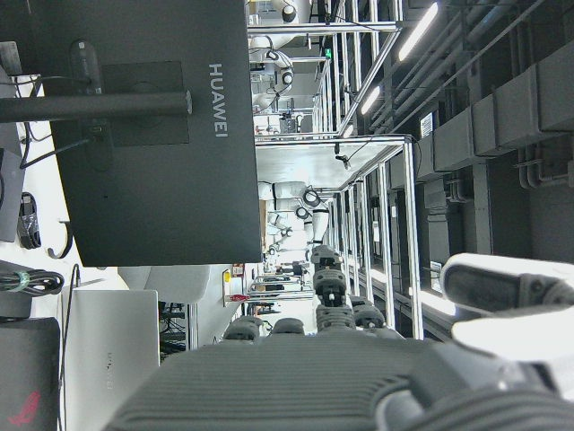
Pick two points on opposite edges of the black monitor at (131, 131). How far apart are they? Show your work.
Real span ≈ 31.4 cm
Endpoints: (53, 135), (252, 125)
Span in pixels = √((252 - 53)² + (135 - 125)²) = 199 px
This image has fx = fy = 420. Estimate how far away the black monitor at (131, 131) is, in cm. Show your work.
Depth = focal length · real span / span in pixels = 420 · 31.4 / 199 = 66.3 cm
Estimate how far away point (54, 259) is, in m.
0.78
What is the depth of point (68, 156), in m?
0.66
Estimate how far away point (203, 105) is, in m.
0.63
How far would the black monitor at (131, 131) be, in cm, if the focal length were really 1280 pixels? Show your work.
Depth = focal length · real span / span in pixels = 1280 · 31.4 / 199 = 202.0 cm
